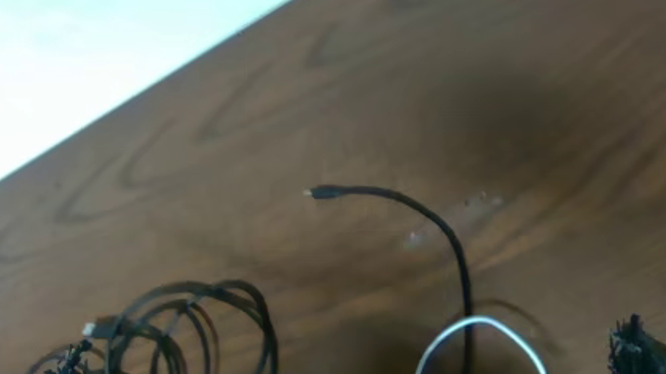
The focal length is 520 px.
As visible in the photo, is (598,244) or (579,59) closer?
(598,244)

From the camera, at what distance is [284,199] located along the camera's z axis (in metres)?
0.462

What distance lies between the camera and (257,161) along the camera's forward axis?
1.611 ft

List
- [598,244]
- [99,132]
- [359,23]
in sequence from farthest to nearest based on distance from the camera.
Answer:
[99,132], [359,23], [598,244]

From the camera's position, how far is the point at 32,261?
566 mm

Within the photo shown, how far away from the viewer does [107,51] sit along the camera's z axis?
0.543 metres

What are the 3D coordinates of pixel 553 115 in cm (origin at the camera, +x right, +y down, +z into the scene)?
(16.7, -5.4, 39.3)

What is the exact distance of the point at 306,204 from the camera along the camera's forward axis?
450 mm

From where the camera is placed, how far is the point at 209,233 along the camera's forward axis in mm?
481

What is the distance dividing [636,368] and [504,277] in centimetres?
29.3

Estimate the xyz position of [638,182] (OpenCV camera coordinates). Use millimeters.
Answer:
(208, -3, 350)

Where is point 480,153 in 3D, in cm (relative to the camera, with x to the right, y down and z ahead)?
(11.5, -2.6, 40.5)

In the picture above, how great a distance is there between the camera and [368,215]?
423mm

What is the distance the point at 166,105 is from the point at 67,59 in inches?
4.17

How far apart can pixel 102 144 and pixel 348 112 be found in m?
0.302

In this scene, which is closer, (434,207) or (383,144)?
(434,207)

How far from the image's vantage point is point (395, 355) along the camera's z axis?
37.0 centimetres

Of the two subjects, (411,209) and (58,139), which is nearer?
(411,209)

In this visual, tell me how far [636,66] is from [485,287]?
0.198m

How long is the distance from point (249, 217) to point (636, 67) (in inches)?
13.08

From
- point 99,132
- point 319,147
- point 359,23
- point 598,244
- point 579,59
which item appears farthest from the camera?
point 99,132

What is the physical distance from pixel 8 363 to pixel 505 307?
49.5 cm

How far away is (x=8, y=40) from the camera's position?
1.656ft
